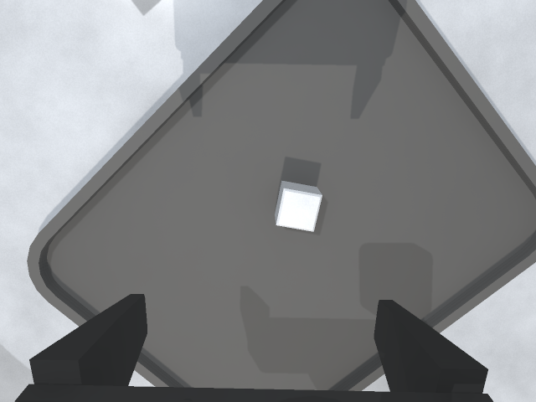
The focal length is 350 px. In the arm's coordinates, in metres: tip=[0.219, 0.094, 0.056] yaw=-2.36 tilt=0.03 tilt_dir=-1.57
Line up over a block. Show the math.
Block: pixel (297, 206)
Going straight down, the gripper lands at: (260, 222)
Offset right in the image ≈ 0.021 m
Offset up in the image ≈ 0.018 m
Image right, in the arm's axes = (cos(yaw), sin(yaw)) = (cos(-2.36), sin(-2.36)) = (-0.710, -0.704)
Image up, in the arm's axes = (-sin(yaw), cos(yaw)) = (0.704, -0.710)
Move = offset right × image right + offset up × image up = 0.021 × (-0.710, -0.704) + 0.018 × (0.704, -0.710) = (-0.002, -0.028) m
Target = tip + move = (0.219, 0.094) + (-0.002, -0.028) = (0.217, 0.066) m
Length of the move = √((-0.002)² + (-0.028)²) = 0.028 m
Already lined up (within 0.02 m)? 0.028 ≥ 0.02, so no
